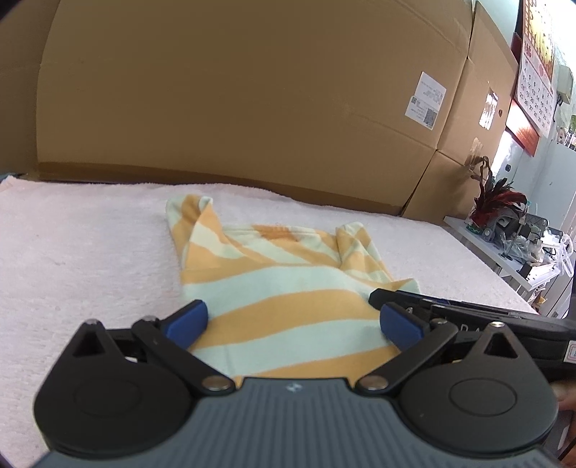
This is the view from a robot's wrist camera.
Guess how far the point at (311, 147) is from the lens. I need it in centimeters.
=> Roughly 38.1 centimeters.
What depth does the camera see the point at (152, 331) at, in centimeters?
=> 7.9 centimeters, roughly.
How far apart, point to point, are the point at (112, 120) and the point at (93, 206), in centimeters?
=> I'd say 11.7 centimeters.
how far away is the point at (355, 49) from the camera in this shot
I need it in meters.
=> 0.304 meters from the camera.
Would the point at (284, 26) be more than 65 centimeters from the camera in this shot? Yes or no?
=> No
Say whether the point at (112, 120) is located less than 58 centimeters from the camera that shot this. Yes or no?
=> Yes
